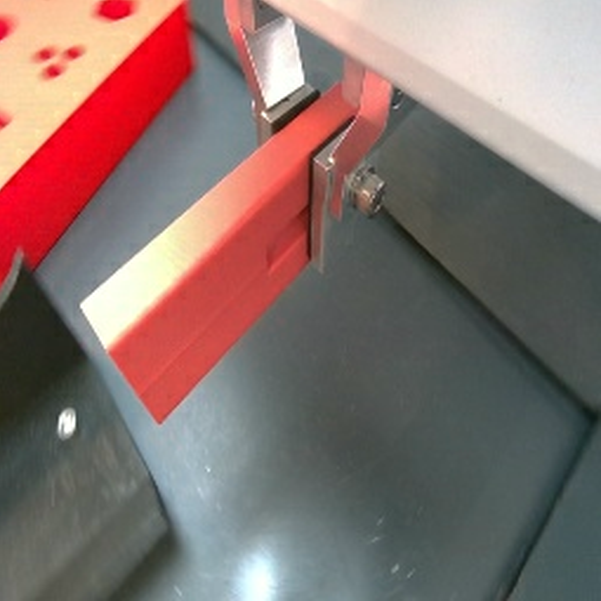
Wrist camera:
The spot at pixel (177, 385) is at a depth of 11.7 cm.
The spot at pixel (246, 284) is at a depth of 12.0 cm.
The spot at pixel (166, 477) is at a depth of 19.5 cm.
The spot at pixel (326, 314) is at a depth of 24.3 cm.
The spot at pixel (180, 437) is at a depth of 20.5 cm.
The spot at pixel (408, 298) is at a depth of 25.2 cm.
